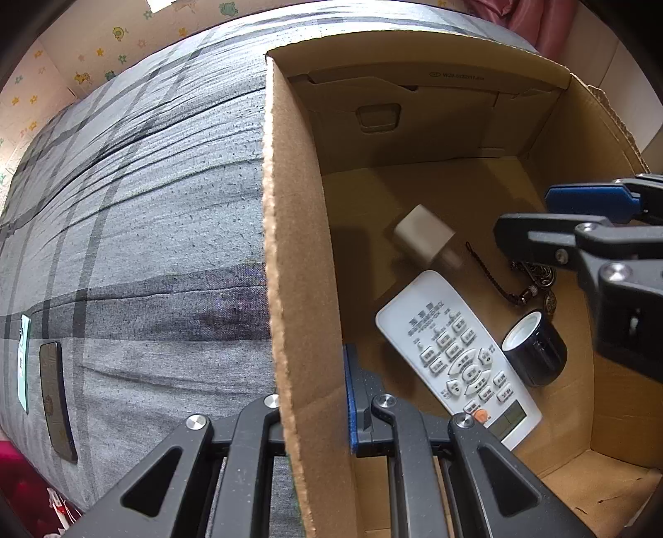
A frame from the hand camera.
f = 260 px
### Work out how far the remote @ 458,358 is from the camera's viewpoint. [cm] Return JSON.
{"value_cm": 12.2}

### Work out how far the spot at 435,424 is from the camera's viewpoint. [cm] Return JSON.
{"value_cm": 7.0}

### Work out how far the spot at 368,215 is from the camera's viewpoint. [cm] Return JSON.
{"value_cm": 17.2}

### Work out how far the spot at 450,316 is from the camera's viewpoint. [cm] Return JSON.
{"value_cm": 12.7}

### Work out how far the spot at 498,374 is from the camera's viewpoint. [cm] Return JSON.
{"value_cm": 11.7}

### Work out how far the spot at 188,161 is from the camera's viewpoint. [cm] Return JSON.
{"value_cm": 21.7}

